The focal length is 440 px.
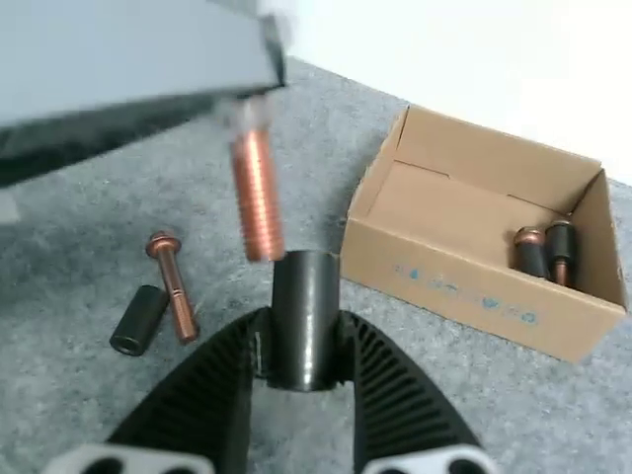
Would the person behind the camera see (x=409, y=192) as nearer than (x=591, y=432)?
No

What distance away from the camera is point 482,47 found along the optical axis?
412mm

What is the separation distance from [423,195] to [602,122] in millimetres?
185

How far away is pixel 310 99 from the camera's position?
449 mm

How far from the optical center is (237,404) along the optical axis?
0.09 meters

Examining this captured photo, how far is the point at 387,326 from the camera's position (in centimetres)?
26.2

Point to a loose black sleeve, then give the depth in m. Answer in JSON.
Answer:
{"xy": [138, 318], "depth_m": 0.230}

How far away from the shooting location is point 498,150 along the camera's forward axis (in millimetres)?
346

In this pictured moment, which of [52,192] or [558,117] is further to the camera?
[558,117]

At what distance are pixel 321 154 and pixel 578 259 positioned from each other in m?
0.21

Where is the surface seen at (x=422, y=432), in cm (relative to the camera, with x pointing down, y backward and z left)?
(3.6, -8.2, -1.7)

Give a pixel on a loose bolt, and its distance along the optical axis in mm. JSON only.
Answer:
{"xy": [174, 287], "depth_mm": 251}

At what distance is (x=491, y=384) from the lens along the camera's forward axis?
0.24m

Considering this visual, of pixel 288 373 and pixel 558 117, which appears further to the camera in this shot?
pixel 558 117

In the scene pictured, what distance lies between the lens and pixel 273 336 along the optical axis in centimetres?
11.5

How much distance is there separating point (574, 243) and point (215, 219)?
0.25 meters

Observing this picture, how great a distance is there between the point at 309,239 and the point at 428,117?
14.0 cm

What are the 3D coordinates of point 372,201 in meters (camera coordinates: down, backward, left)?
(-0.027, -0.334, -0.034)

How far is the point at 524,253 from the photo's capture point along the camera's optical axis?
0.998 feet
